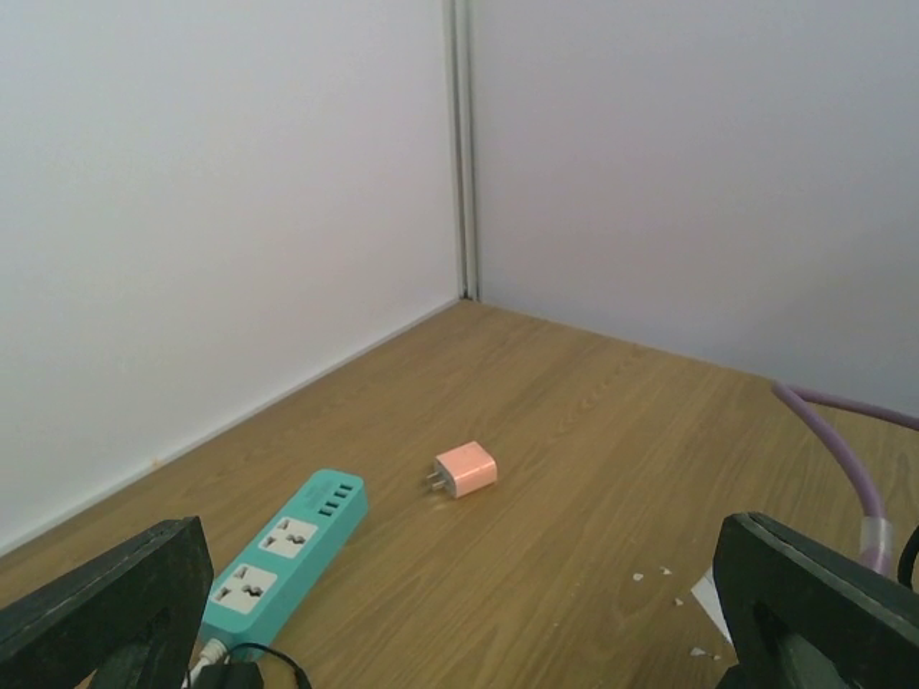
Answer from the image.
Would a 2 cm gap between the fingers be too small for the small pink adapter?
yes
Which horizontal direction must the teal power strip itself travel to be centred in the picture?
right
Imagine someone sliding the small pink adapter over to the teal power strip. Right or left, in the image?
left
